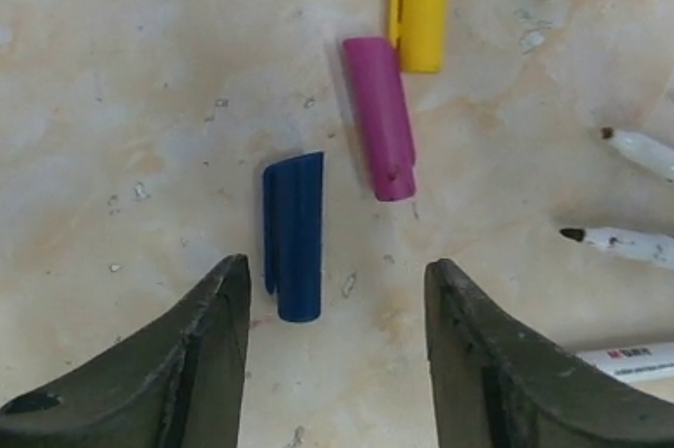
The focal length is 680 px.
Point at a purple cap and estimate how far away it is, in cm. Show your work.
Position in the image: (371, 59)
Edges: (367, 38), (403, 198)
Size in pixels = √((403 − 367)² + (198 − 38)²) = 164 px
True size ≈ 4.0 cm
Depth = focal length × true size / size in pixels = 680 × 4.0 / 164 = 16.6 cm
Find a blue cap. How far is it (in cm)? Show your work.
Position in the image: (295, 180)
Edges: (293, 157), (293, 321)
Size in pixels = 321 − 157 = 164 px
True size ≈ 4.0 cm
Depth = focal length × true size / size in pixels = 680 × 4.0 / 164 = 16.6 cm
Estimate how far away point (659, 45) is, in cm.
20.5
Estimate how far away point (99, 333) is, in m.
0.160
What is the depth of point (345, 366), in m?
0.181
